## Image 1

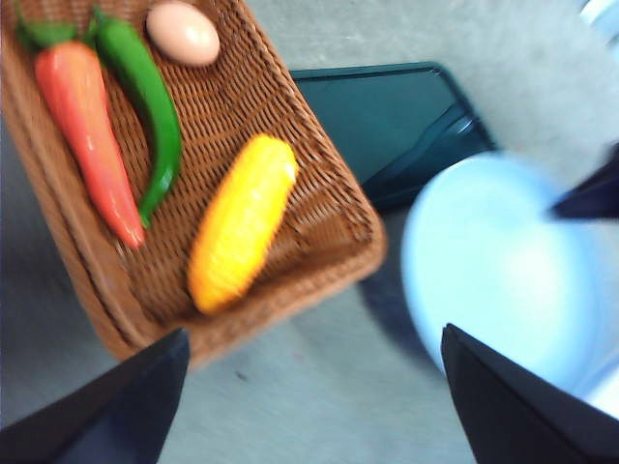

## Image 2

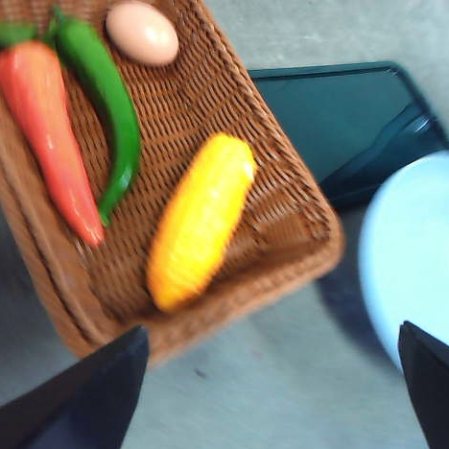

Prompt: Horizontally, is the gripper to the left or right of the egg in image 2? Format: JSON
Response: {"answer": "right"}

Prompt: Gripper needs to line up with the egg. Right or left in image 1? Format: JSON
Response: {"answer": "left"}

